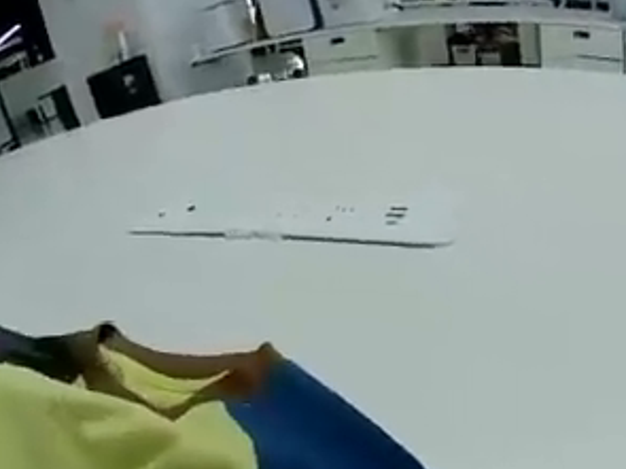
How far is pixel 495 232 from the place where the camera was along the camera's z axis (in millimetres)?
288

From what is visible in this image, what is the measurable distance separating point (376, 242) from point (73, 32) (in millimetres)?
3117

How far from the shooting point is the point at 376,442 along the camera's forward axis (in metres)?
0.16

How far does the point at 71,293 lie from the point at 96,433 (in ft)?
0.71

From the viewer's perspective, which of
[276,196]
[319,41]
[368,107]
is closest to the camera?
[276,196]

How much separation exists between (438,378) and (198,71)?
9.498 feet

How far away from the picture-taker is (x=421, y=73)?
2.563ft

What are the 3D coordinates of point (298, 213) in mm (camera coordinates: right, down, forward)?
(-12, -17, 367)

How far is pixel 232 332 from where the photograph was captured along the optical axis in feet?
0.84

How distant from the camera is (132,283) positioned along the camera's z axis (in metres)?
0.33

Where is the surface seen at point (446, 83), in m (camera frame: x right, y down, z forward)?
(0.213, -0.248, 0.676)

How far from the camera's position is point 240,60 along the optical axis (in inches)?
118.01

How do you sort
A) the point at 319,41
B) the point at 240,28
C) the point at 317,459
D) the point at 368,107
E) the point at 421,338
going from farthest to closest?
the point at 240,28 > the point at 319,41 > the point at 368,107 > the point at 421,338 > the point at 317,459

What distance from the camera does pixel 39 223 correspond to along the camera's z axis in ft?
1.75

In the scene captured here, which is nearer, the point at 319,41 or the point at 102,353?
the point at 102,353

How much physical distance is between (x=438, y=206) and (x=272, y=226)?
131 millimetres

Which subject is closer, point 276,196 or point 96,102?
point 276,196

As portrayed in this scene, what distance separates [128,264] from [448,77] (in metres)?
0.61

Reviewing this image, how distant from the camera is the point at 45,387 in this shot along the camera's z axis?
0.18 metres

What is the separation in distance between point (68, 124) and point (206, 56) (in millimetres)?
1335

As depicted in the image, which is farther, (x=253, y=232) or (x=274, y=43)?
(x=274, y=43)

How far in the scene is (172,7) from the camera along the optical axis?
2.51 metres

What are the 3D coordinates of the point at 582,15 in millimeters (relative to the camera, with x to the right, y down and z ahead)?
(1437, -1245, 1914)
